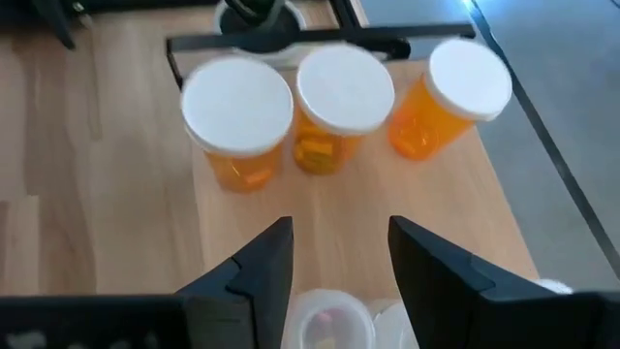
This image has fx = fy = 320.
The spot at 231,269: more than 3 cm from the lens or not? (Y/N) Y.
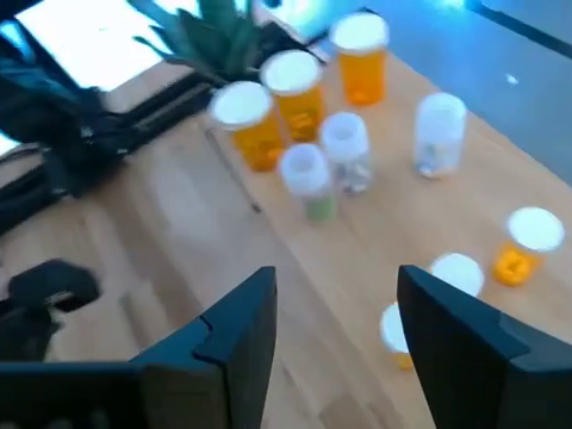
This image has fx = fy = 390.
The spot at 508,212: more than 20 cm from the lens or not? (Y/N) Y.
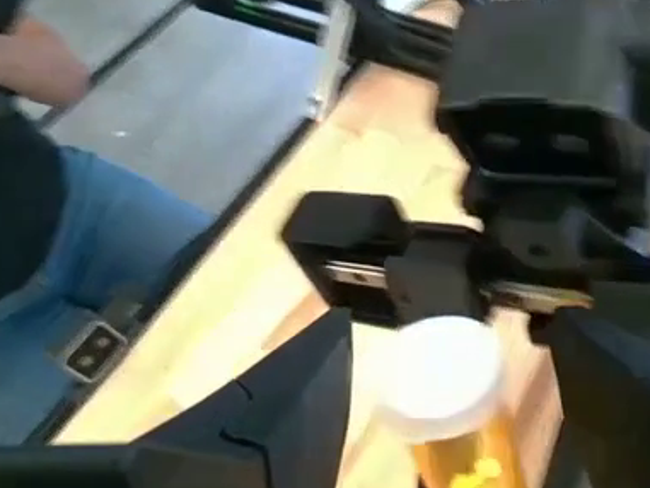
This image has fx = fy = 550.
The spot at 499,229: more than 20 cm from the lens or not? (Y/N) N.
